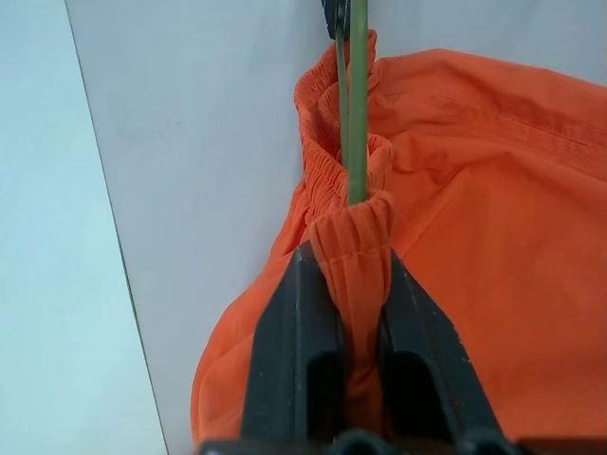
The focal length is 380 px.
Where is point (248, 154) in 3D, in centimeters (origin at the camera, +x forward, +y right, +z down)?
(27.9, -4.0, -5.6)

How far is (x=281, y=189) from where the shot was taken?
0.871ft

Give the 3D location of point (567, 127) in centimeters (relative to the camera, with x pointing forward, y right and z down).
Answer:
(19.7, 14.1, -5.4)

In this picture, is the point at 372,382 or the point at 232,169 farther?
the point at 232,169

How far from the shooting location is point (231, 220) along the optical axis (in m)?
0.271

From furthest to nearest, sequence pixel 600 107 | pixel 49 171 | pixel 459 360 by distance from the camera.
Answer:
pixel 49 171 → pixel 600 107 → pixel 459 360

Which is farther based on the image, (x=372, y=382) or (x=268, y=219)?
(x=268, y=219)

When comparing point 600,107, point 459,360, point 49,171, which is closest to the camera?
point 459,360

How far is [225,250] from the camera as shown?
26.7 cm

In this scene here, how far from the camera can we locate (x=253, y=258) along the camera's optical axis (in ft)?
0.852

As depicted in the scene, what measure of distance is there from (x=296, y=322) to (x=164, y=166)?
10.58 inches

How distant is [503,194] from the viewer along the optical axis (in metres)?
0.200

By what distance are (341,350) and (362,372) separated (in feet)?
0.033

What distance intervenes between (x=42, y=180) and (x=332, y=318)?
362mm

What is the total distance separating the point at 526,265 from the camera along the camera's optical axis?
19.3 cm

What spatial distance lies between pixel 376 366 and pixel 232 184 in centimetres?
22.7

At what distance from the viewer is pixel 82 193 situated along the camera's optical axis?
316mm

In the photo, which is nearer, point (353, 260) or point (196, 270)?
point (353, 260)

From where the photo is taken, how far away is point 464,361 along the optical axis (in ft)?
0.204

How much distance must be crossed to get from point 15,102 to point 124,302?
0.249m

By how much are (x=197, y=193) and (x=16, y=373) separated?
19.6 centimetres

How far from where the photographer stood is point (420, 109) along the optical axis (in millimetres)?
218

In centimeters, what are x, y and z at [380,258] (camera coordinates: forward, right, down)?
(6.7, 1.4, 0.5)
